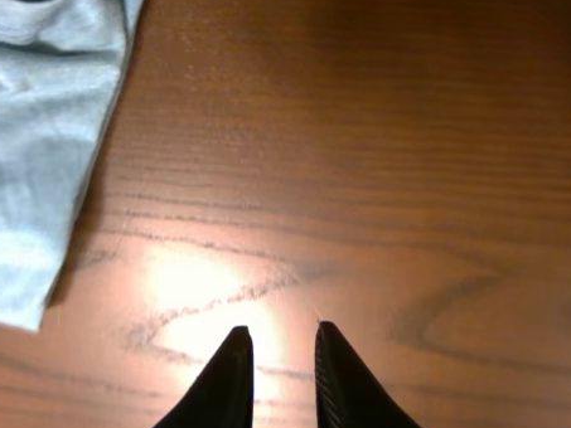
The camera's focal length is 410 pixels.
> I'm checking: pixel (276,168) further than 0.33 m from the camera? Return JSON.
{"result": false}
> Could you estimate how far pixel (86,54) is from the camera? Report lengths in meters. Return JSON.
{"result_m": 0.176}
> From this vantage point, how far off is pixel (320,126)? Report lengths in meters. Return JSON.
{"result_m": 0.186}
